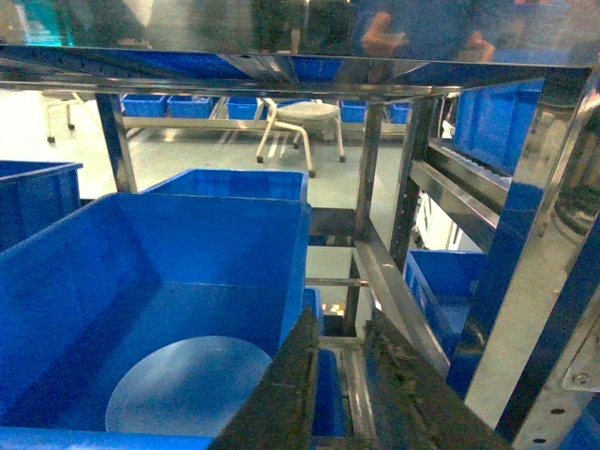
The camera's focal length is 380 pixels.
> What's the range from the camera to point (399,406)?
Its depth is about 7.3 cm.
> What's the range from the camera to point (514,103)?
Its depth is about 73.0 cm.
> What's the range from the camera to point (401,306)?
Its depth is about 63.6 cm.
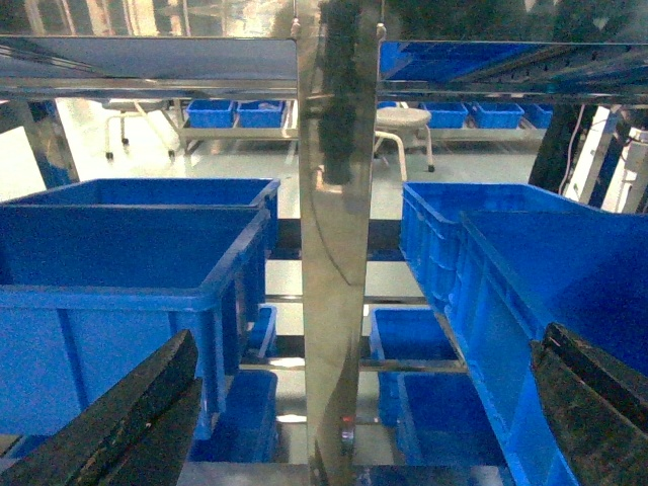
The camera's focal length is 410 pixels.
> What's the range from the camera to point (626,460)?
Its depth is about 7.1 cm.
> What's the range from the camera to point (497,293)?
Its depth is about 44.1 cm.
> What's the range from the camera to point (464,327)?
Its depth is about 56.4 cm.
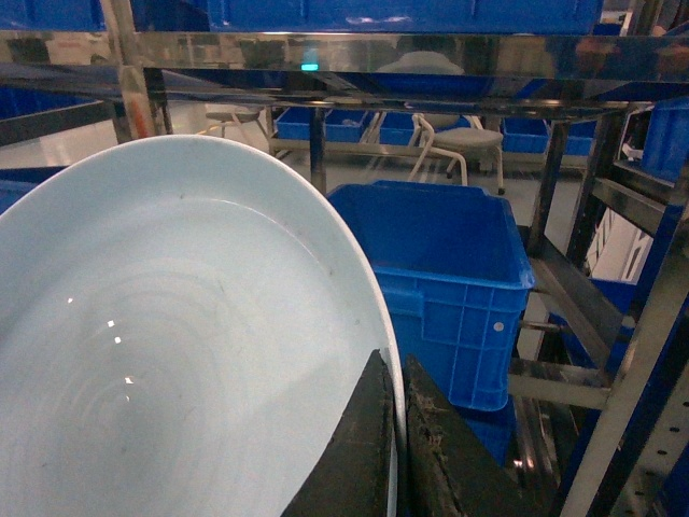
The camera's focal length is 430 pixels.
> What's the range from the camera to point (333,488)?
Its depth is about 6.2 cm.
> What's the range from the camera to point (117,56)?
Its depth is about 51.1 cm.
> What's the range from the camera to point (266,471)?
Its depth is about 11.0 cm.
